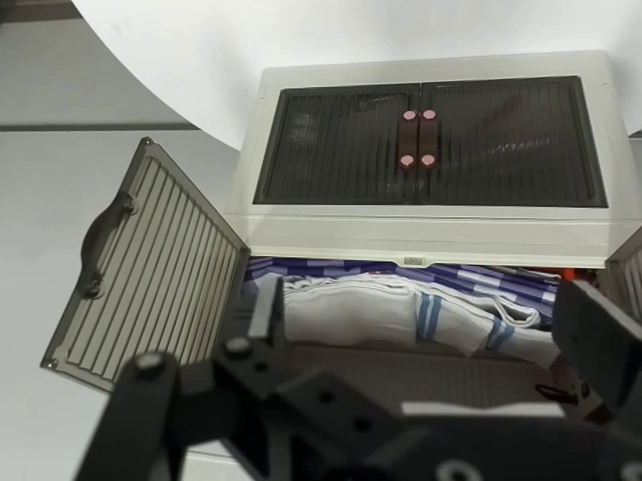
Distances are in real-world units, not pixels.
From point <236, 285> to point <348, 235> it is 14 cm.
Measured from the camera, the farther of point <526, 151> and point <305, 73> is point <305, 73>.
Going straight from point <526, 151> to point <282, 184> covers 29 cm.
From the camera's viewpoint, the closer of point <236, 285> and point <441, 93> is point <236, 285>.
Point <588, 288> is at a depth of 15 cm.
